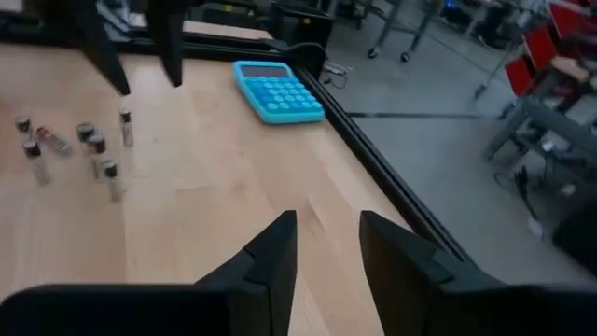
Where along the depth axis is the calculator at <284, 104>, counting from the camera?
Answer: ~44.3 centimeters
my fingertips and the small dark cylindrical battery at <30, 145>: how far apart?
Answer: ~27.6 centimeters
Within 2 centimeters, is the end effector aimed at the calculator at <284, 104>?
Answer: nope
